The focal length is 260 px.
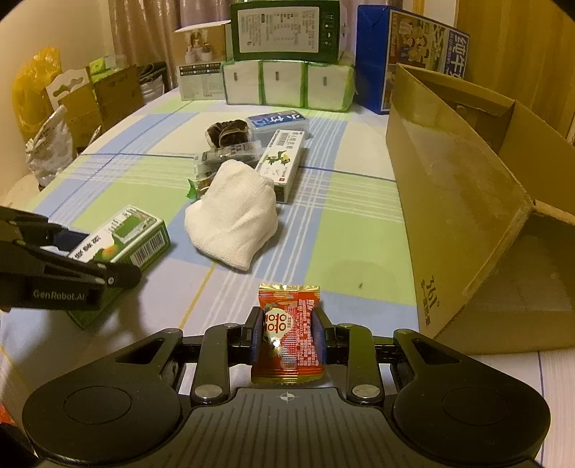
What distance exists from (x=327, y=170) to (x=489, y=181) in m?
0.24

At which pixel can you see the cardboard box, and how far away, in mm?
(463, 187), 125 mm

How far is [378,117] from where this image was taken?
45.5 cm

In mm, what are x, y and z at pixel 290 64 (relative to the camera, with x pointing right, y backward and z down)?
(8, -413, -340)

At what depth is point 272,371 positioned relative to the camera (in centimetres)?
12.7

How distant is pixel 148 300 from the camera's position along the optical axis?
0.642 feet

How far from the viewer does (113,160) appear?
37.4 cm

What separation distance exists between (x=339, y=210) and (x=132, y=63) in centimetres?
205.0

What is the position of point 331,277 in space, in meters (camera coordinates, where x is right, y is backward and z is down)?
(0.036, -0.213, 0.022)

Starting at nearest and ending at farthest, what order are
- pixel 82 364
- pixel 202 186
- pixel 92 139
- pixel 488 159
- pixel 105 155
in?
pixel 488 159 < pixel 82 364 < pixel 202 186 < pixel 105 155 < pixel 92 139

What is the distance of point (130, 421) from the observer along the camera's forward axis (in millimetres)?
41

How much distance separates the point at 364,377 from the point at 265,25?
21.15 inches

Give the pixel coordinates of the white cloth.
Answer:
(234, 219)

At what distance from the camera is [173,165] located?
34.2cm

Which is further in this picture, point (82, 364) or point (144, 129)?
point (144, 129)

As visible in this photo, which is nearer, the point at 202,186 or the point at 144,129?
the point at 202,186

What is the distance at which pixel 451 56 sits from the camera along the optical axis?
1.319ft

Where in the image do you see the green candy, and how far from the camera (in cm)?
(193, 190), 28.1 cm

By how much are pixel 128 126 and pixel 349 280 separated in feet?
1.84

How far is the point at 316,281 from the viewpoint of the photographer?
0.21m

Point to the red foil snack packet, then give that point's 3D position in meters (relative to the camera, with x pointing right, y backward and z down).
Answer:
(287,334), at (0.000, -0.137, 0.045)

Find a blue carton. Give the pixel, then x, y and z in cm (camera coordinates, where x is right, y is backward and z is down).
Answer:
[373,54], at (16.6, -39.4, -37.1)
